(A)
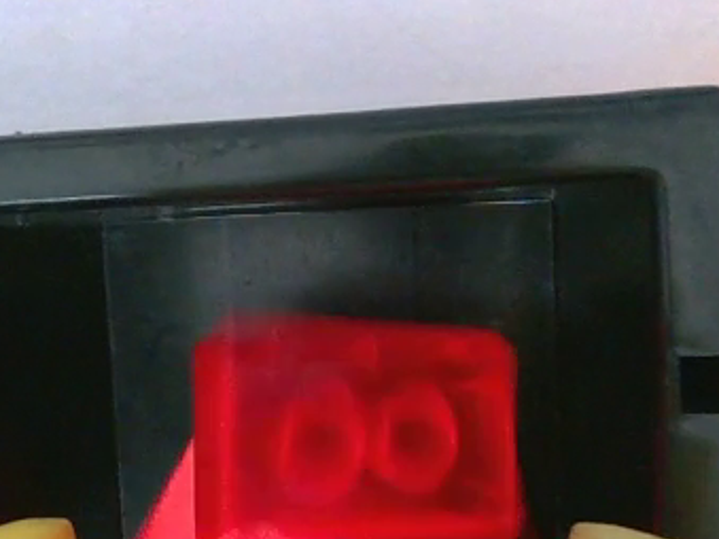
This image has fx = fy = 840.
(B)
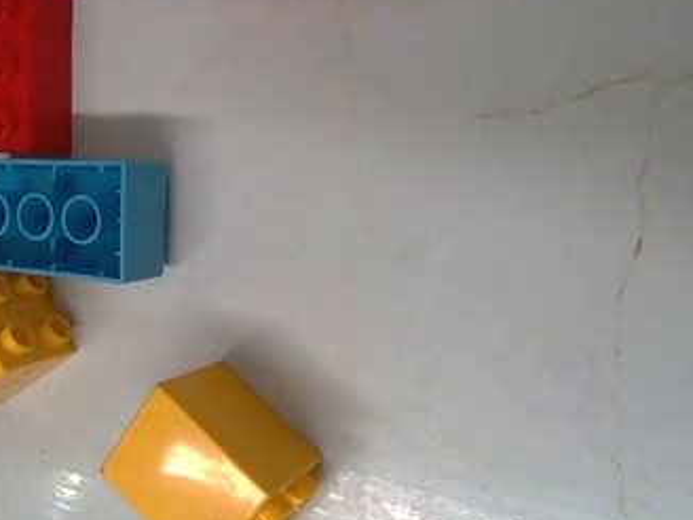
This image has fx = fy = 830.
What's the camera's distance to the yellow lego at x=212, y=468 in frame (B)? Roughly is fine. Roughly 19 centimetres.
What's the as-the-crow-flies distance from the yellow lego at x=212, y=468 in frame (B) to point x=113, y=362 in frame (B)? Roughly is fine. Roughly 6 centimetres.
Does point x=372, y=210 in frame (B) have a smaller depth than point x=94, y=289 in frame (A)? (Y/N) N.
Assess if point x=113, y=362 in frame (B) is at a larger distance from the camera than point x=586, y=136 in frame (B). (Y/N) Y.
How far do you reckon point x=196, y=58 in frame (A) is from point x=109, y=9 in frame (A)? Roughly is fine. Roughly 2 centimetres.
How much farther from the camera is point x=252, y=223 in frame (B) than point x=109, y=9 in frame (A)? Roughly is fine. 4 centimetres.
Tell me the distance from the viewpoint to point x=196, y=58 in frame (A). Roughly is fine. Roughly 18 centimetres.
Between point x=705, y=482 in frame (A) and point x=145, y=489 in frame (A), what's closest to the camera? Point x=705, y=482 in frame (A).
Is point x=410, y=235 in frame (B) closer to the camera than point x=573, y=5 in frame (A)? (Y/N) N.
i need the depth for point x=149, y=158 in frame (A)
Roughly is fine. Roughly 11 centimetres.
